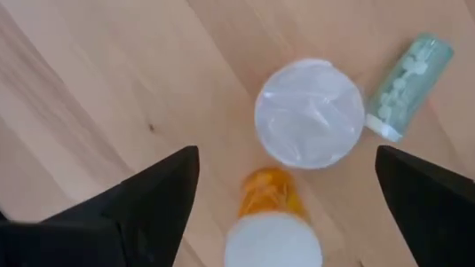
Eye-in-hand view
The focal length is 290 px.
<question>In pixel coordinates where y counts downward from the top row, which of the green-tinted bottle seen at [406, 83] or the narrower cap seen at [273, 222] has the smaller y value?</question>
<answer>the green-tinted bottle</answer>
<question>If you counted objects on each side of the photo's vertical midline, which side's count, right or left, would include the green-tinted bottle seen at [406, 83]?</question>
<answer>right</answer>
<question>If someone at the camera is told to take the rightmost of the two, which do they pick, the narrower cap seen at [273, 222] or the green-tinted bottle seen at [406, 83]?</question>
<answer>the green-tinted bottle</answer>
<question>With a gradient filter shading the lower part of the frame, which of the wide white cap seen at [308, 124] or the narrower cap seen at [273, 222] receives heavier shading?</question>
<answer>the narrower cap</answer>
